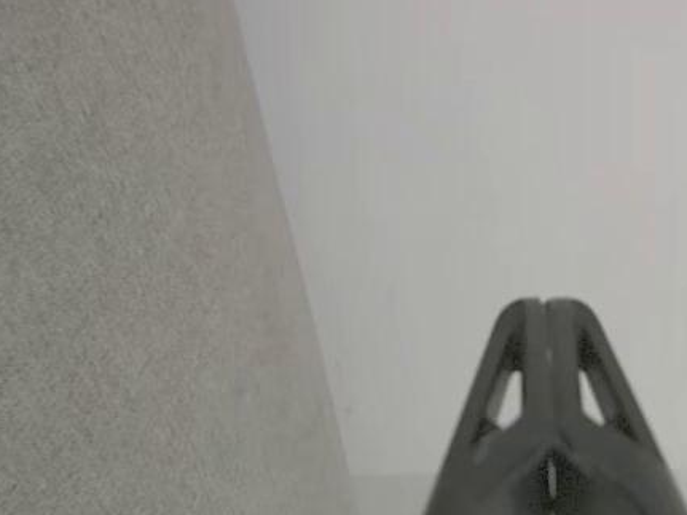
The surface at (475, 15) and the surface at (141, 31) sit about 27.6 cm from each other.
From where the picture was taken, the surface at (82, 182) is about 26.0 cm away.
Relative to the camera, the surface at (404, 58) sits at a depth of 54.1 cm.
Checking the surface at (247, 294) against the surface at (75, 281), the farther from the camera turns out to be the surface at (247, 294).
